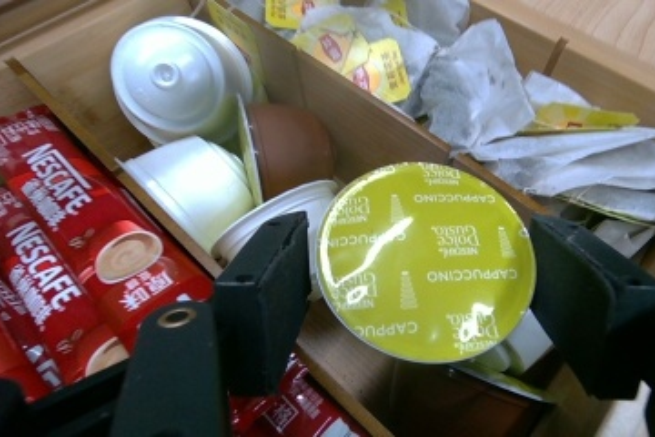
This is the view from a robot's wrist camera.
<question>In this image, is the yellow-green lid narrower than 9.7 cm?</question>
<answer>Yes</answer>
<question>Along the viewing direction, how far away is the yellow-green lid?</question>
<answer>8.1 cm</answer>
